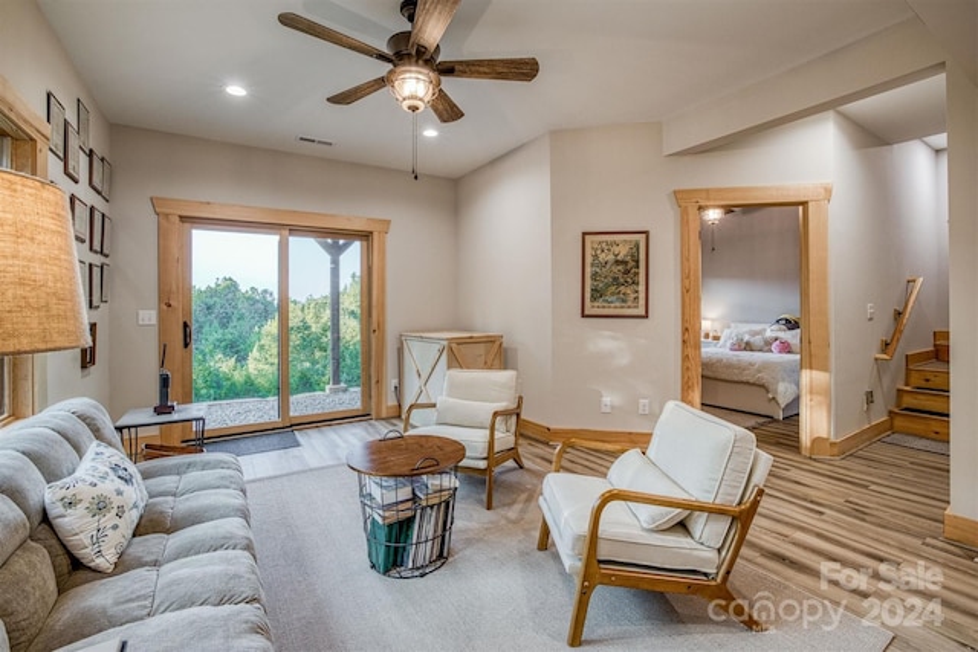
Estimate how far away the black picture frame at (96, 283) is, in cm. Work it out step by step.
Edges: (95, 263), (94, 309)
Real size ≈ 33.3 cm
Size in the image = sqrt((95 - 94)^2 + (309 - 263)^2) = 46 px
Focal length ≈ 450 px
Depth = focal length * real size / size in the image = 450 * 33.3 / 46 = 325.8 cm
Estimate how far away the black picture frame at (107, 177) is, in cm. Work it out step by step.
Edges: (108, 160), (106, 200)
Real size ≈ 32.8 cm
Size in the image = sqrt((108 - 106)^2 + (200 - 160)^2) = 40 px
Depth = focal length * real size / size in the image = 450 * 32.8 / 40 = 369.0 cm
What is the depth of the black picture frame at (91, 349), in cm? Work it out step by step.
Edges: (90, 322), (88, 369)
Real size ≈ 32.8 cm
Size in the image = sqrt((90 - 88)^2 + (369 - 322)^2) = 47 px
Depth = focal length * real size / size in the image = 450 * 32.8 / 47 = 314.0 cm
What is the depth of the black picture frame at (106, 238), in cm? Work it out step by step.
Edges: (107, 214), (106, 257)
Real size ≈ 34.2 cm
Size in the image = sqrt((107 - 106)^2 + (257 - 214)^2) = 43 px
Depth = focal length * real size / size in the image = 450 * 34.2 / 43 = 357.9 cm
